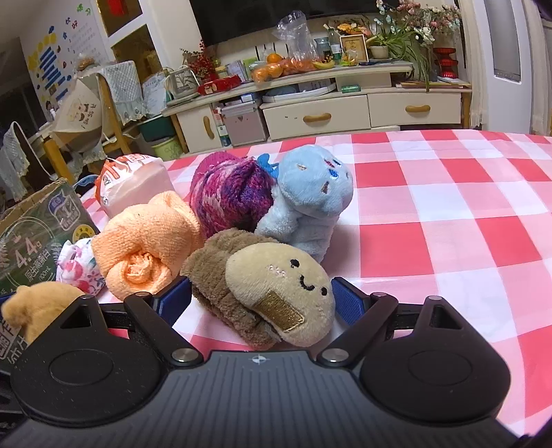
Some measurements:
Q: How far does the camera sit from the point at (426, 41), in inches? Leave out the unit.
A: 32.2
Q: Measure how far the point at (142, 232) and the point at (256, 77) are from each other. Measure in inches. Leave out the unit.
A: 46.1
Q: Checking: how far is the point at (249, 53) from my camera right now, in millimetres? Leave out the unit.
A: 1296
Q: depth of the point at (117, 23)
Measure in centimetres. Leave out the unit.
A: 123.9
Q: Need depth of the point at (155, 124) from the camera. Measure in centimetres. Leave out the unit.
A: 147.7
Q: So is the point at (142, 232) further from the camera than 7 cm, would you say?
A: yes
